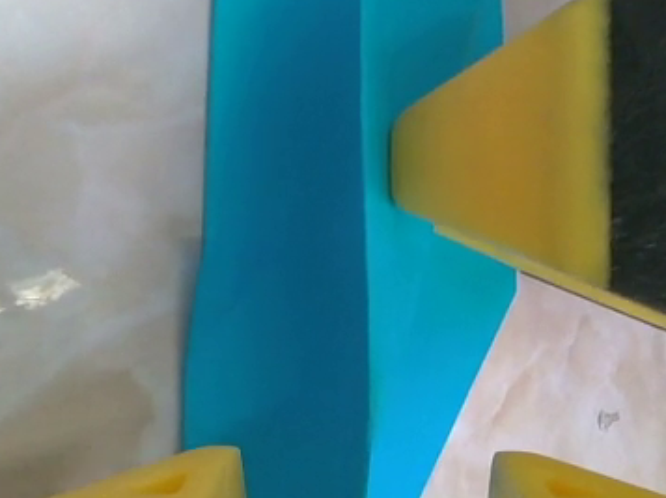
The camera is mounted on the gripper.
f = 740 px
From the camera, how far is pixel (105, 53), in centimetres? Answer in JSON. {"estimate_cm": 11.3}
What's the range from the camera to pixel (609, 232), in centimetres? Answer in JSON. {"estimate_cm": 7.2}
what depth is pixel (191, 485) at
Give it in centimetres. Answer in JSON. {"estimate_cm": 8.1}
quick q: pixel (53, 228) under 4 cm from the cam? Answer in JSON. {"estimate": false}
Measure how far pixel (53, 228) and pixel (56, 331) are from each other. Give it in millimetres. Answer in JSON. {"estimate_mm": 14}
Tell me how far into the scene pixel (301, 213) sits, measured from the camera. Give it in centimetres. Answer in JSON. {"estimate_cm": 12.8}
